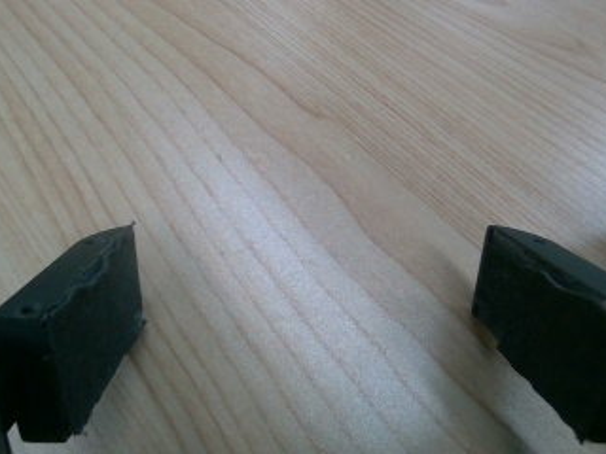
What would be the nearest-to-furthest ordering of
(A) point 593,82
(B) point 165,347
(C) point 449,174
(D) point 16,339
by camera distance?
(D) point 16,339 → (B) point 165,347 → (C) point 449,174 → (A) point 593,82

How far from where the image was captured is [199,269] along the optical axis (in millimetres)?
104

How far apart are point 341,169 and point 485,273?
4.9 cm

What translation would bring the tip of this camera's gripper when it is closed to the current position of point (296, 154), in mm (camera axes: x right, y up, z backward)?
(-3, 28, -10)

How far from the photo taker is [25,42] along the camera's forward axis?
0.139 meters

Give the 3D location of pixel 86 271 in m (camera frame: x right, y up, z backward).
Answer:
(-0.034, -0.007, -0.063)

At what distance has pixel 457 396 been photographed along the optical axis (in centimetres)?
9.4

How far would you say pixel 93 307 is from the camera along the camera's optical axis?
0.207 ft

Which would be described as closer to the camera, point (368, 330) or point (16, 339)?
point (16, 339)

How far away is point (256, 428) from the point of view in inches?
3.45

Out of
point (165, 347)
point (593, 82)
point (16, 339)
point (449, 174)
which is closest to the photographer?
point (16, 339)

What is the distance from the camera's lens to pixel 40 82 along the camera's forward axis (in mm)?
131

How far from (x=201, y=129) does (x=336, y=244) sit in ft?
0.181

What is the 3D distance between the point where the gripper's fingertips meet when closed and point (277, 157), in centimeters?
2.9

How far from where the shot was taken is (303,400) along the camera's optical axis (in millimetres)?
91

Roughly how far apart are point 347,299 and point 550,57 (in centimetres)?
11.7

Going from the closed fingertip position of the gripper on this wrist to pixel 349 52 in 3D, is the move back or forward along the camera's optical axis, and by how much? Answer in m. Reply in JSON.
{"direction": "forward", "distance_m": 0.032}

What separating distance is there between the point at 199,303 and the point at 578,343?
0.248 ft

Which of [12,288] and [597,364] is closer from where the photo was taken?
[597,364]

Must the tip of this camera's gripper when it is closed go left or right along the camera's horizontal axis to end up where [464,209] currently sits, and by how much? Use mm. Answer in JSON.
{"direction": "right", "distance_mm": 44}

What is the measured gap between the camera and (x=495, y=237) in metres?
0.086

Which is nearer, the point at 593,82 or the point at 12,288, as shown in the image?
the point at 12,288

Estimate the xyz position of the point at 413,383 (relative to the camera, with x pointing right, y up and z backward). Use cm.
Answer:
(2.5, -3.5, -9.4)

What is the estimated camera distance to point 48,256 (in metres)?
0.103

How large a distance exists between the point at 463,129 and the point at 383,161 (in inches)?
1.14

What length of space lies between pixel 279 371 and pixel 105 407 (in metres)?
0.039

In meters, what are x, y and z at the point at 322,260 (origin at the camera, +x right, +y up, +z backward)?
(0.005, -0.009, -0.107)
